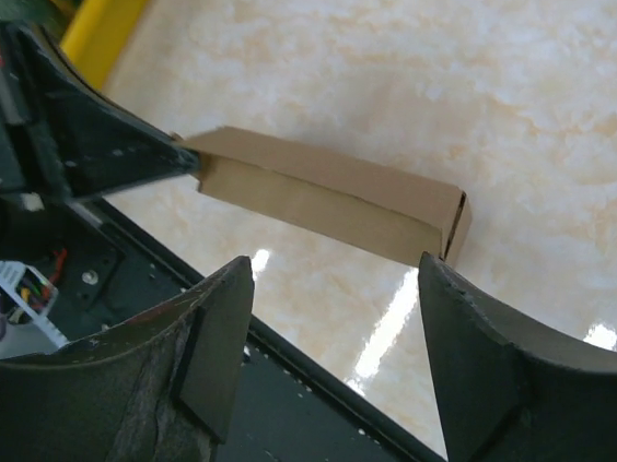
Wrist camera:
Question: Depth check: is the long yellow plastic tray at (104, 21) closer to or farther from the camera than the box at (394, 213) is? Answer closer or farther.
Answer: farther

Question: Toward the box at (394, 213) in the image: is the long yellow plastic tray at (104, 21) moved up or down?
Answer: down

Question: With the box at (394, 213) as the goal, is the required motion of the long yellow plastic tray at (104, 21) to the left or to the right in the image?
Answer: right

